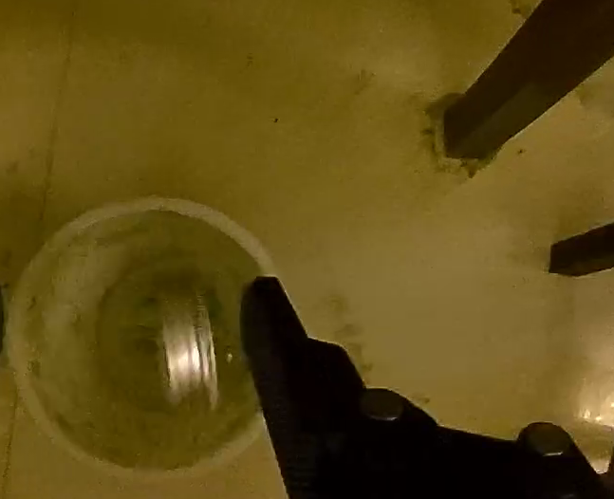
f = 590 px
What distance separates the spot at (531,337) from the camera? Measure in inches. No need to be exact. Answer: about 22in
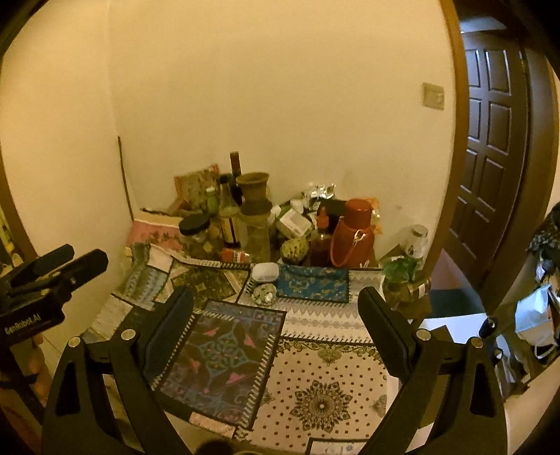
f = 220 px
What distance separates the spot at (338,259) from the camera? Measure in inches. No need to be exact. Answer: about 20in
